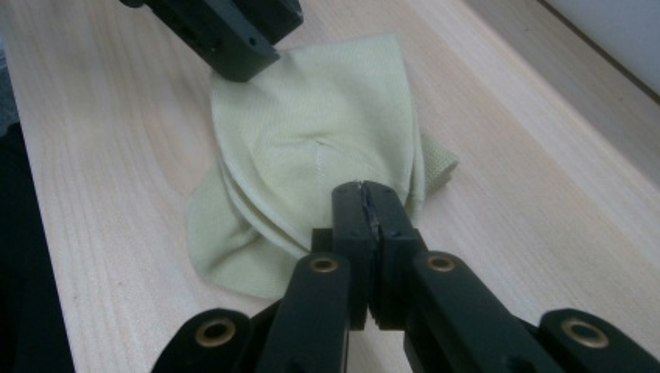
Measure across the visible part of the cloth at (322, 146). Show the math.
Physical span: about 7.9 cm
Edges: (188, 215), (411, 101)
Span in pixels = sqrt((411 - 188)^2 + (215 - 101)^2) = 250 px
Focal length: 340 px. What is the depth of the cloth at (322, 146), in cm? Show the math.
Depth = focal length * physical span / span in pixels = 340 * 7.9 / 250 = 10.7 cm
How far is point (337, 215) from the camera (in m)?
0.080
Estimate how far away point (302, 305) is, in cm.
5.6
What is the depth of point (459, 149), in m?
0.140
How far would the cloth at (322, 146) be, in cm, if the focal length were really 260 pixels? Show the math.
Depth = focal length * physical span / span in pixels = 260 * 7.9 / 250 = 8.2 cm
